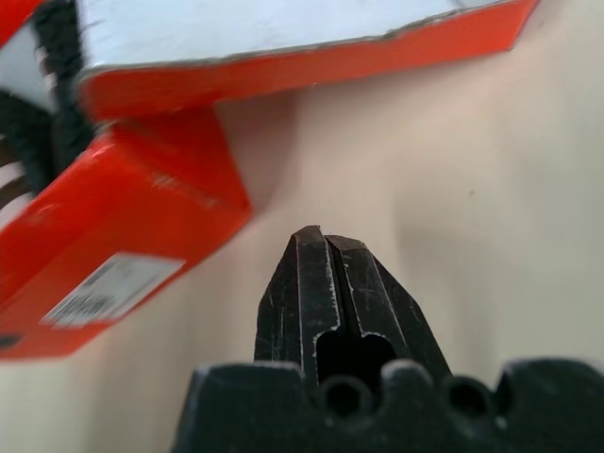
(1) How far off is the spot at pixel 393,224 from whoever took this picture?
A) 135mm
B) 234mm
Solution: A) 135mm
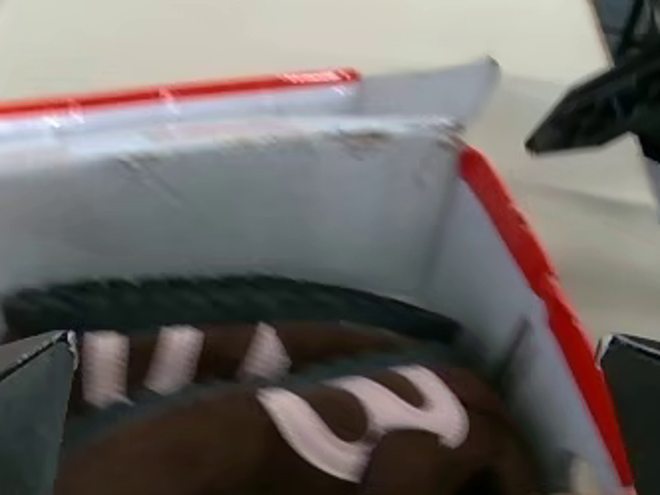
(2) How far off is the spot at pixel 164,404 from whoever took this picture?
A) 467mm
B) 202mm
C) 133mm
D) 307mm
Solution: B) 202mm
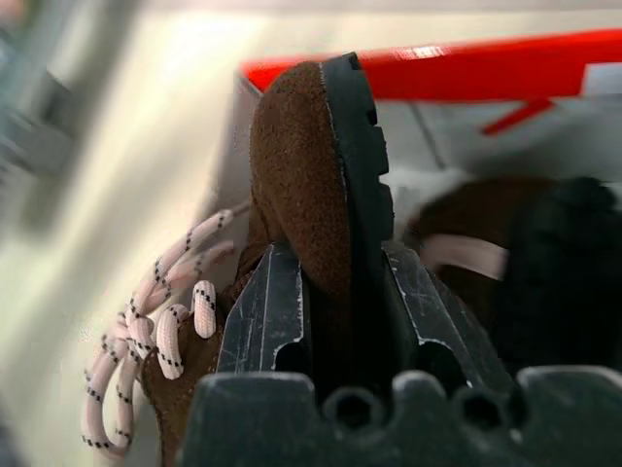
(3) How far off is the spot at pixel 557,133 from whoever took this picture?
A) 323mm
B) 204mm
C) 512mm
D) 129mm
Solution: D) 129mm
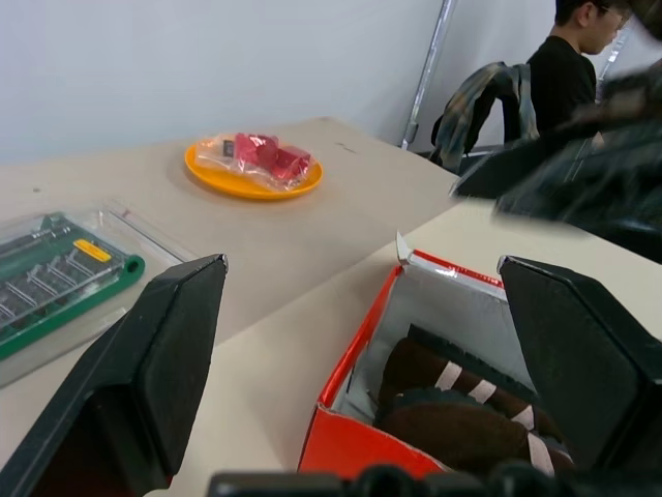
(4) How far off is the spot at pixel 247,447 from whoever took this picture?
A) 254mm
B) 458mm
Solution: A) 254mm
